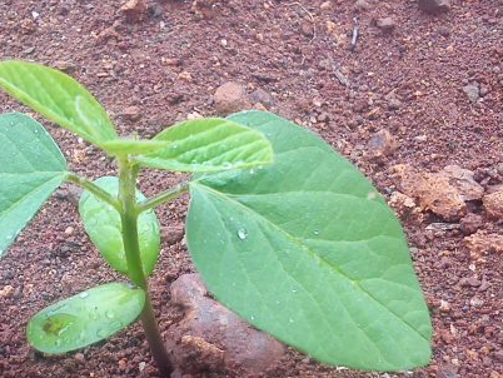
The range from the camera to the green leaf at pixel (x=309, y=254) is 18 centimeters.
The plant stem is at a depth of 19 centimeters.
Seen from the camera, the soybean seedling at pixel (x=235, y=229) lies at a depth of 18 centimeters.
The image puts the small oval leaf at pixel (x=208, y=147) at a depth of 17 centimeters.
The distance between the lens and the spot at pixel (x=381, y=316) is 18 centimeters.
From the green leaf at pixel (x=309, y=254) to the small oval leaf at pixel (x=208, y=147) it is 3 centimeters.
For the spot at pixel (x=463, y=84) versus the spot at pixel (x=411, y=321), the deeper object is the spot at pixel (x=463, y=84).
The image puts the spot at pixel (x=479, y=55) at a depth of 28 centimeters.
